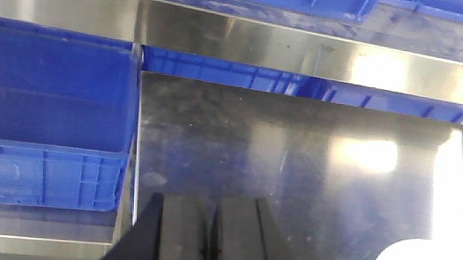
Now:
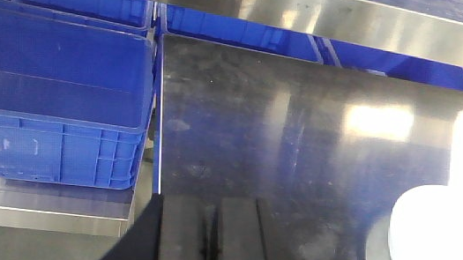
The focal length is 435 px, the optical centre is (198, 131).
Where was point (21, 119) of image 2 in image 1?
[0, 147]
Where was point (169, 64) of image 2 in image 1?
[147, 107]
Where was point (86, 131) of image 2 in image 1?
[68, 157]
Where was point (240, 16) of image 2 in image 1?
[221, 56]
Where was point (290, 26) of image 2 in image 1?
[272, 66]
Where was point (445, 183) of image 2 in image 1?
[426, 231]
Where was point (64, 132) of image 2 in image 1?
[46, 158]
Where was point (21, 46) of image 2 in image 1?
[2, 60]
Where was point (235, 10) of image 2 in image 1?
[215, 50]
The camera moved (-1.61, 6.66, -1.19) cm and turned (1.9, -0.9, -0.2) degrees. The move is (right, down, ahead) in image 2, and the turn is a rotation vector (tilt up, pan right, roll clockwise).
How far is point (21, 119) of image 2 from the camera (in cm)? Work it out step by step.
Same point in image 1: (0, 147)
Lens distortion: small
With the camera's turn undone = (0, 147) rotated by (-1.9, 0.9, 0.2) degrees = (8, 161)
Disparity in y = 161 - 119 = 42 px
Pixels from centre = 161 - 131 = 30 px
Depth = (focal length * move down - pixels from centre * move ahead) / disparity = (435 * 6.66 - 30 * (-1.19)) / 42 = (2897.1 - (-35.7)) / 42 = 2932.8 / 42 = 69.8 cm
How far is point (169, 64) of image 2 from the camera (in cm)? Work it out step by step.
Same point in image 1: (147, 107)
Lens distortion: small
With the camera's turn undone = (147, 107) rotated by (-1.9, 0.9, 0.2) degrees = (154, 121)
Disparity in y = 121 - 64 = 57 px
Pixels from centre = 121 - 131 = -10 px
Depth = (focal length * move down - pixels from centre * move ahead) / disparity = (435 * 6.66 - (-10) * (-1.19)) / 57 = (2897.1 - 11.9) / 57 = 2885.2 / 57 = 50.6 cm
